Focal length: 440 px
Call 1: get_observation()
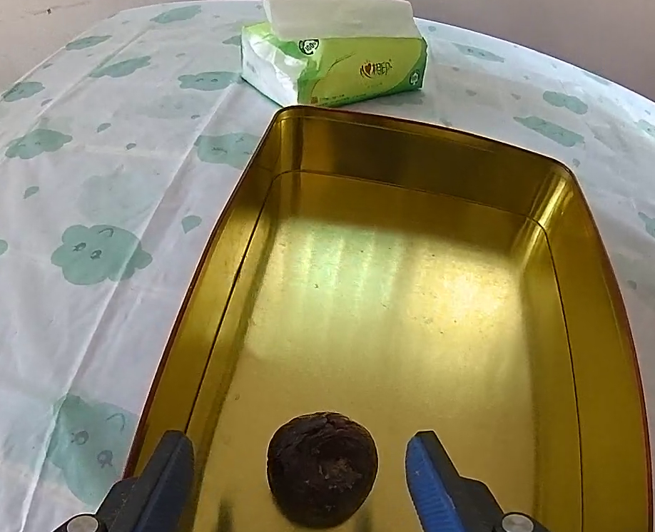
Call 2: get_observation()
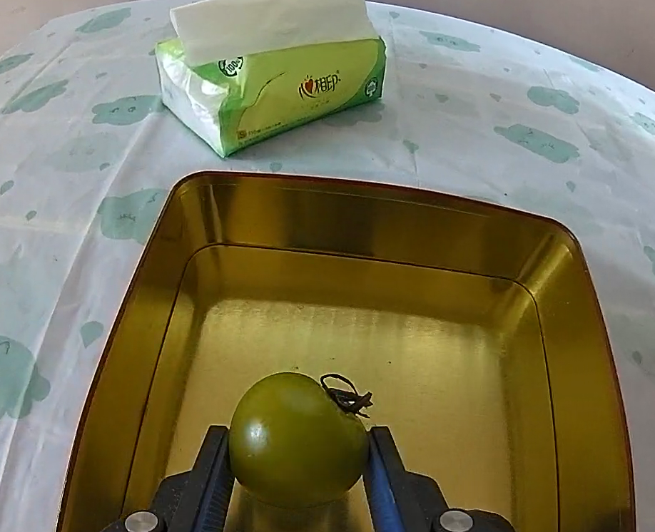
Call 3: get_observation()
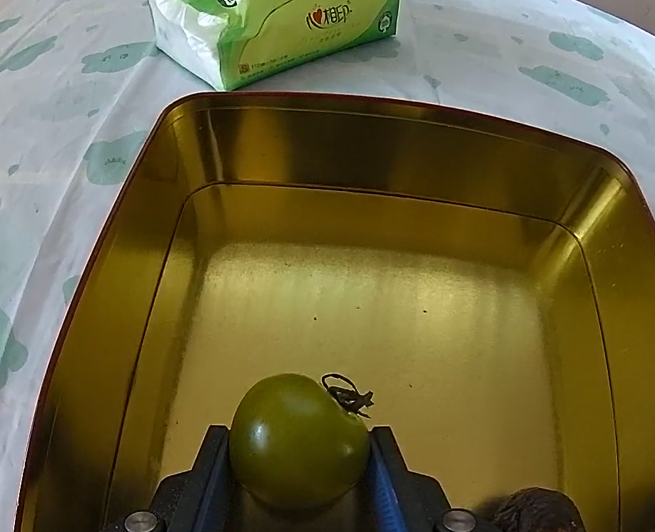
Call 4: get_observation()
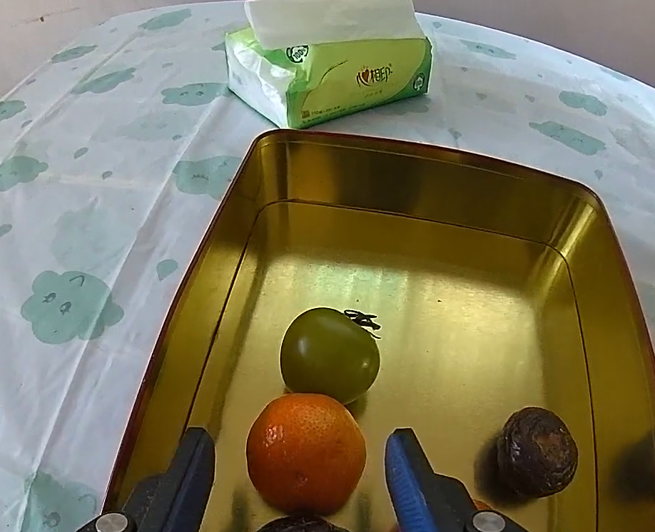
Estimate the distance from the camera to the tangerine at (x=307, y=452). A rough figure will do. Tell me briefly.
Somewhere near 12 centimeters.

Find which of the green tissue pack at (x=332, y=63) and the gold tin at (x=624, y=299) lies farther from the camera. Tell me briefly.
The green tissue pack sits farther back.

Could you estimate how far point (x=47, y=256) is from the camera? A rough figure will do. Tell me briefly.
It's 22 centimeters away.

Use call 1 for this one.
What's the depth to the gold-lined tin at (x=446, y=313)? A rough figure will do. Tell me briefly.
The camera is 21 centimeters from the gold-lined tin at (x=446, y=313).

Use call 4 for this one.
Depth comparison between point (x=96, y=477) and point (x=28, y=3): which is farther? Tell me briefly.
Point (x=28, y=3).

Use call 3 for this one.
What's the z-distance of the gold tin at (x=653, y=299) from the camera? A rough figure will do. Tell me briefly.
Roughly 12 centimeters.

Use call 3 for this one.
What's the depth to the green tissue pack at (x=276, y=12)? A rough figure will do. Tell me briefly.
20 centimeters.

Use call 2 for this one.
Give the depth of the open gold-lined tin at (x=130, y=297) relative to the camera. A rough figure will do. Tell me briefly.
Roughly 14 centimeters from the viewpoint.

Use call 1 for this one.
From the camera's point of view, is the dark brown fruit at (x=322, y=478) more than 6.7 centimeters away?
yes

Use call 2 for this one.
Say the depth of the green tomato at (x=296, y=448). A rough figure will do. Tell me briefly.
About 10 centimeters.

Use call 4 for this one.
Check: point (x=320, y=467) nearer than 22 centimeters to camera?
yes

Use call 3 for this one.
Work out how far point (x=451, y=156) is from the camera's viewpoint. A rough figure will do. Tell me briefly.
I'd estimate 16 centimeters.

